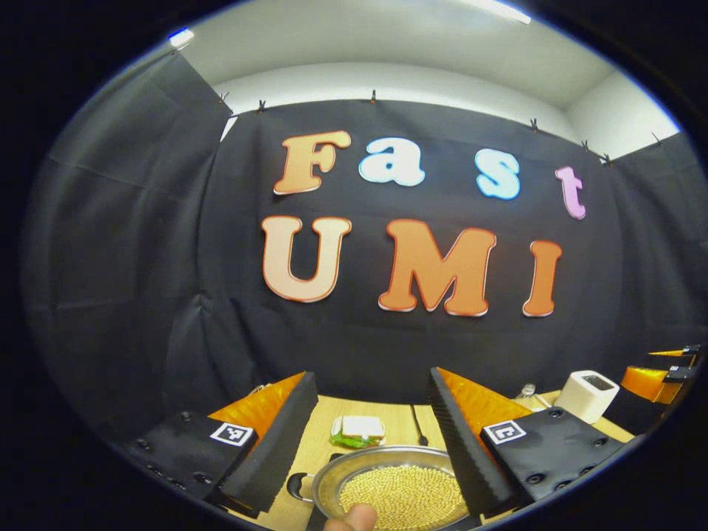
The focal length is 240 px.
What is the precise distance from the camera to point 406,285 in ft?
2.227

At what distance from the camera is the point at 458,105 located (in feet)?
2.702

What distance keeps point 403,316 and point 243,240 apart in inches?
25.38

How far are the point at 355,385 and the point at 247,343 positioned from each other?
43.7cm

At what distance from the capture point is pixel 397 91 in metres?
0.877

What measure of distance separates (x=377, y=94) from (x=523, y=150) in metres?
0.759

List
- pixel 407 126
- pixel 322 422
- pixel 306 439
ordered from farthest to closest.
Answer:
1. pixel 407 126
2. pixel 322 422
3. pixel 306 439

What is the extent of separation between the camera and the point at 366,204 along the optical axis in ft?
2.423

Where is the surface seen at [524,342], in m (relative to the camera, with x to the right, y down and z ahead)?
(0.569, 0.295, 0.599)

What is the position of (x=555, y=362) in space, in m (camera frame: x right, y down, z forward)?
(0.735, 0.408, 0.553)

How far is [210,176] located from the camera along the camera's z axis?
80.8 centimetres

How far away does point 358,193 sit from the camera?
0.749 m

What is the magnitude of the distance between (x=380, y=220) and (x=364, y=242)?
95mm

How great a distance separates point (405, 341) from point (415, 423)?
293 millimetres

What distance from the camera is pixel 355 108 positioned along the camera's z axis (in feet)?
2.678

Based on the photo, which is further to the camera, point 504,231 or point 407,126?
point 407,126

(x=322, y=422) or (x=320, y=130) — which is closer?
(x=322, y=422)

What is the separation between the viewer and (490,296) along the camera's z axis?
2.089ft

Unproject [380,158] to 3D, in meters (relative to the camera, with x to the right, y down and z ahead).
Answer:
(0.088, -0.430, 0.756)

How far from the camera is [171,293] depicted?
60.4cm

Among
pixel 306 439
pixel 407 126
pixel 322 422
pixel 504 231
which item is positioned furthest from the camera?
pixel 407 126

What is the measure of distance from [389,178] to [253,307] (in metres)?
0.694

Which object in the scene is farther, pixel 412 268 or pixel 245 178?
pixel 245 178
